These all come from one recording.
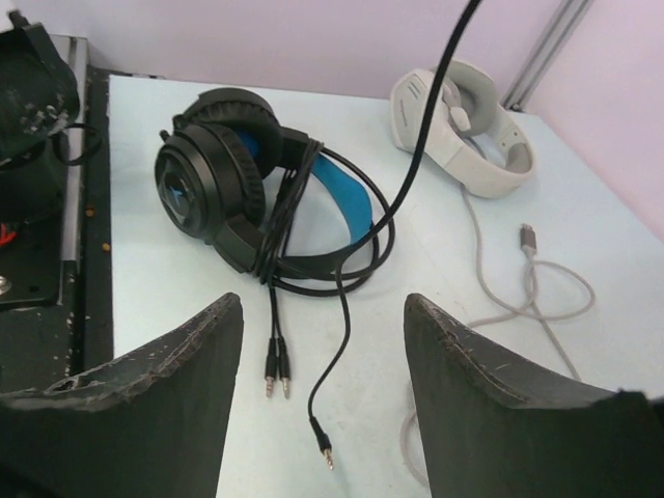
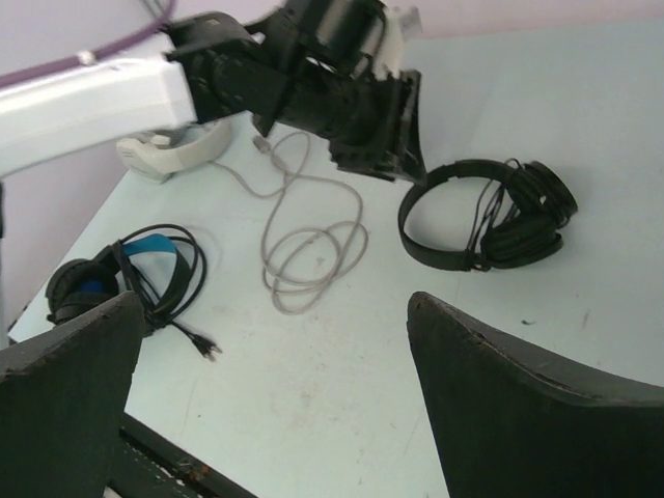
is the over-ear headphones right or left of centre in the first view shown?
left
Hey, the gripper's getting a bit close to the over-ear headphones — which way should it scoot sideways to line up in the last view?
right
